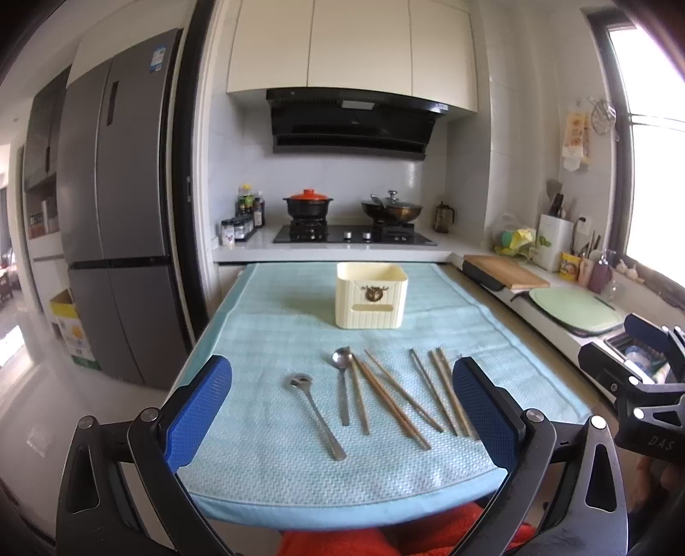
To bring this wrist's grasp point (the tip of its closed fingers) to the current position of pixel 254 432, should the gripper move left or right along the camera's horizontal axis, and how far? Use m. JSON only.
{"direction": "left", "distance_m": 0.129}

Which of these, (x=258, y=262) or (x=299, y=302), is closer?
(x=299, y=302)

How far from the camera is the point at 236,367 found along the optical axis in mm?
473

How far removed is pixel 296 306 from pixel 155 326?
84.4 centimetres

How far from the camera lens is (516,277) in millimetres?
771

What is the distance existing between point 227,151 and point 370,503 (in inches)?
54.66

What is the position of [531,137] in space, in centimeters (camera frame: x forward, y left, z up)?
(89.1, -93.9, 71.7)

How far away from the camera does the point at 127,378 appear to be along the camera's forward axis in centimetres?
116.5

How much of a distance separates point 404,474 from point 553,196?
1365mm

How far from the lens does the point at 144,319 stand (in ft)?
3.357

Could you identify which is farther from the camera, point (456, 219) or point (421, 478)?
point (456, 219)

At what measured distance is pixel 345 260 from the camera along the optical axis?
1.075 meters

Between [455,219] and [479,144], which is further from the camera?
[455,219]

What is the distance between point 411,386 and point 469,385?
0.388 metres

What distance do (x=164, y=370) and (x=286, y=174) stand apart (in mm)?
1320

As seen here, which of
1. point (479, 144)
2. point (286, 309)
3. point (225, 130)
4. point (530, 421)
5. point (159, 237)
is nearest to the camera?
point (530, 421)

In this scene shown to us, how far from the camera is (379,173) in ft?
4.948

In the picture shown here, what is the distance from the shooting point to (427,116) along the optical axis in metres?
1.178

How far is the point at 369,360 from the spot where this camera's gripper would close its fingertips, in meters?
0.406

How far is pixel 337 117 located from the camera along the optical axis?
1196 millimetres

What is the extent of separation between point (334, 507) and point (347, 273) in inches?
21.24

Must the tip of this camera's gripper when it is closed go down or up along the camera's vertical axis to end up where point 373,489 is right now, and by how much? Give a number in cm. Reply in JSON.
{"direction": "down", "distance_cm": 22.6}

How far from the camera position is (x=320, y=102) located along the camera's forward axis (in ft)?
3.630

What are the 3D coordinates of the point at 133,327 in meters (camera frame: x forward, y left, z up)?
(1.035, 1.057, -0.226)

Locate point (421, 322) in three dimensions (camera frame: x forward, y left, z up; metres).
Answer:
(0.660, -0.210, -0.102)

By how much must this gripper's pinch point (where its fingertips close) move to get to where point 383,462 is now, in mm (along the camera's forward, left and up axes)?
(164, -58, -208)

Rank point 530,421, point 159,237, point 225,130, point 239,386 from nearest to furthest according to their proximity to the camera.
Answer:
point 530,421 → point 239,386 → point 159,237 → point 225,130
